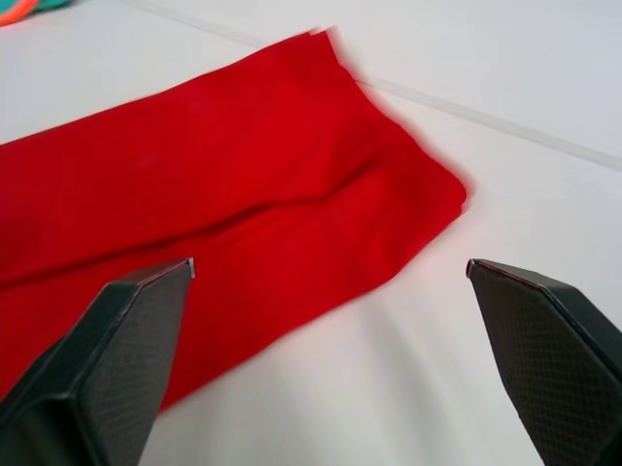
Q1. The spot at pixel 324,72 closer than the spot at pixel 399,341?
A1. no

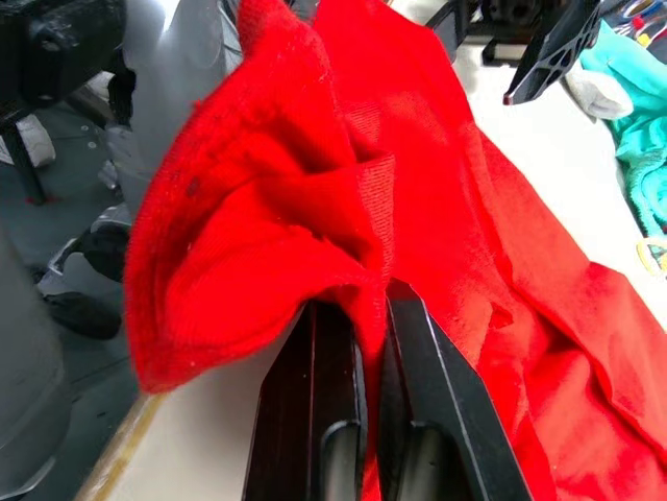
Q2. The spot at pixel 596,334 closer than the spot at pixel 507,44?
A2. yes

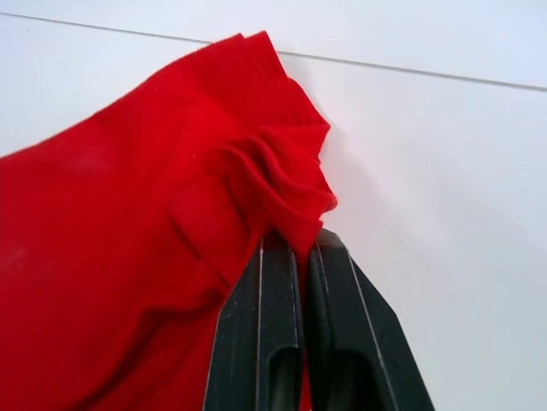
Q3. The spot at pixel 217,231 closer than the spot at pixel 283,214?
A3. no

